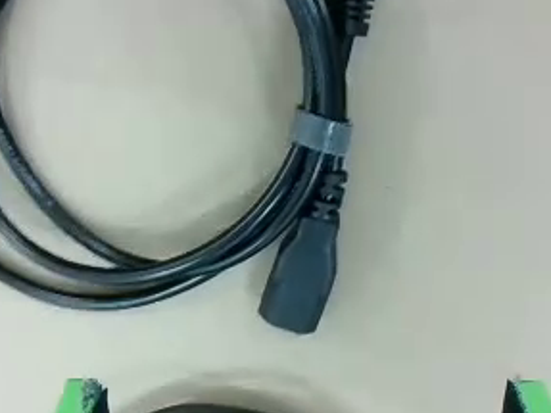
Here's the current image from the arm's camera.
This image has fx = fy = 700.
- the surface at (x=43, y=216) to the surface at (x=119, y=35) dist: 2.9 inches
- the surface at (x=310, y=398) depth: 10.4 inches
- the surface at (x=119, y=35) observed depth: 9.4 inches
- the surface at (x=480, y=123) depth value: 9.4 inches
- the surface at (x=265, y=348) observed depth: 10.3 inches
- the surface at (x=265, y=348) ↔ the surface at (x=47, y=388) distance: 3.7 inches
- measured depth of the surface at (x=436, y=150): 9.5 inches
